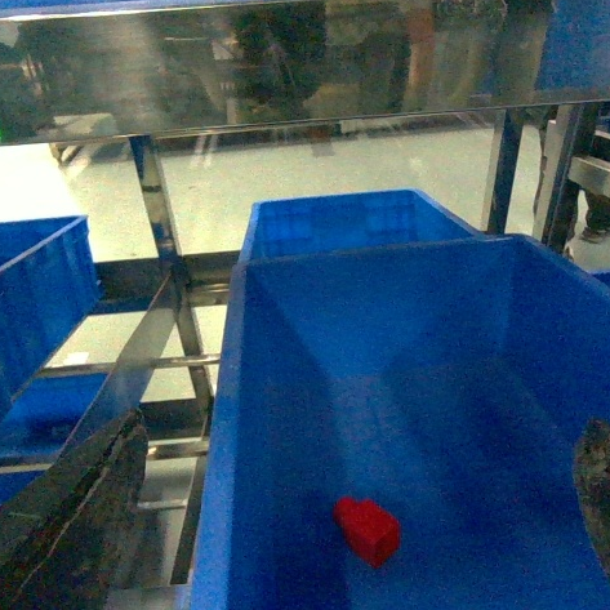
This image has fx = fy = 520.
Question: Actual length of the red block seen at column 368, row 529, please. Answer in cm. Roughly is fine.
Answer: 6 centimeters

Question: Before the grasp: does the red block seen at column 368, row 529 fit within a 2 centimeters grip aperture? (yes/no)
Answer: No

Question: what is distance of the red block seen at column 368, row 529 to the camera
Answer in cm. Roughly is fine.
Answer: 41 centimeters

